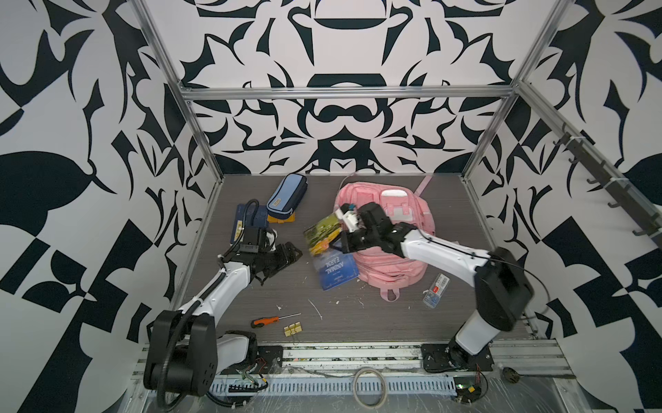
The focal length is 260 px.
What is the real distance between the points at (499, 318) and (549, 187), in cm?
57.0
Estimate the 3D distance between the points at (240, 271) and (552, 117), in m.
0.97
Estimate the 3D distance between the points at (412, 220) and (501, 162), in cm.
44.4
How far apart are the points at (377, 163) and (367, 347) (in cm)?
78.2
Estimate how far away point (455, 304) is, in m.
0.85
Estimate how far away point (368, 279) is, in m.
0.88
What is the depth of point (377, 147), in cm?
117.6
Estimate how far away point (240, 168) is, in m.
1.25
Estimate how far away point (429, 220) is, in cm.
103.9
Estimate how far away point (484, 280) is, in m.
0.45
